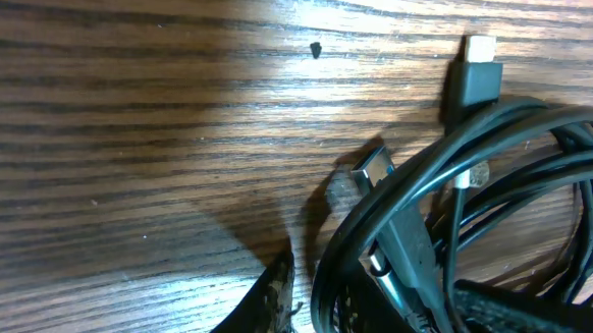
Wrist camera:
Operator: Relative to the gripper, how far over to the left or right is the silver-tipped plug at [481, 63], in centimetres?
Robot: Right 4.0 cm.
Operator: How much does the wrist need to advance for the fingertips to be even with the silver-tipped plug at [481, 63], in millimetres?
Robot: ~11 mm.
